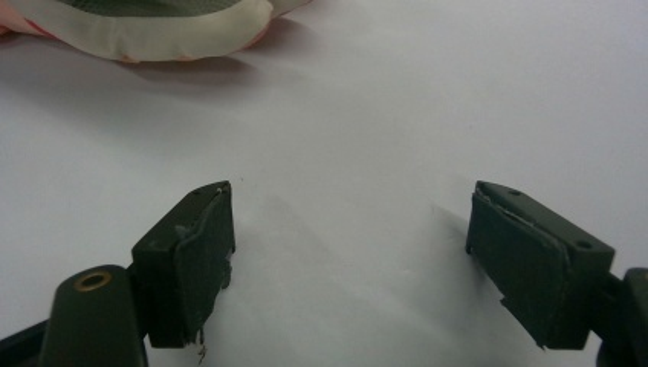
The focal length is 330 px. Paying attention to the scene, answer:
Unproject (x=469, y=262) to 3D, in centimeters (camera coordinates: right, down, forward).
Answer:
(4.5, 2.4, 10.1)

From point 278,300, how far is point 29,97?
13.6 cm

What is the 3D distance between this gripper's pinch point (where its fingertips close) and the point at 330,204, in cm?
0.8

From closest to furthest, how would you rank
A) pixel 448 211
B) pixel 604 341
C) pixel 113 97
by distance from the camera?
pixel 604 341 < pixel 448 211 < pixel 113 97

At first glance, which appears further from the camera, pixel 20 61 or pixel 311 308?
pixel 20 61

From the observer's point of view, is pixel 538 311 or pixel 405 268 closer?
pixel 538 311

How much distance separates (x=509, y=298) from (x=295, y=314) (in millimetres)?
58

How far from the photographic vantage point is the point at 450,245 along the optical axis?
111mm

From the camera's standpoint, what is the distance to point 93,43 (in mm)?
117

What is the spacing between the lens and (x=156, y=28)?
0.369ft

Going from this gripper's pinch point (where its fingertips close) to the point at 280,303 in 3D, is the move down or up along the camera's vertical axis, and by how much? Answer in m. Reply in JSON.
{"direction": "down", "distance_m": 0.030}

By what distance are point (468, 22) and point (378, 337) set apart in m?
0.15

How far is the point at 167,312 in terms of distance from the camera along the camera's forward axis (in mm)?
63

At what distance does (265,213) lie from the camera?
112 mm

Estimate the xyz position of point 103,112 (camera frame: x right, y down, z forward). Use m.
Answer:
(-0.090, -0.029, 0.135)

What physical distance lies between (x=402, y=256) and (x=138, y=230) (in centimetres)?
8.8

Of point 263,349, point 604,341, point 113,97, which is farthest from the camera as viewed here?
point 113,97

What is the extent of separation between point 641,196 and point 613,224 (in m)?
0.02

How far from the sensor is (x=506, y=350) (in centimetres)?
8.8

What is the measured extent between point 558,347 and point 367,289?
0.05 metres

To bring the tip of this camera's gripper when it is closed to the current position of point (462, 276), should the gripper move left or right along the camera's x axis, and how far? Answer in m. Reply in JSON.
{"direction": "right", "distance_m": 0.035}

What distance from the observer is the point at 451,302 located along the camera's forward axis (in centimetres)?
10.3

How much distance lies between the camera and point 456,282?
0.10 meters

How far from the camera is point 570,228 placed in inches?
2.60

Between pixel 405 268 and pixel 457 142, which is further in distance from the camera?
pixel 457 142

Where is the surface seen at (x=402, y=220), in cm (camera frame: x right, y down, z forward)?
(2.7, 1.3, 11.5)

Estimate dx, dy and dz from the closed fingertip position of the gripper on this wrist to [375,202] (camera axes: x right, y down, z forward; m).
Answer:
(0.009, 0.000, 0.006)
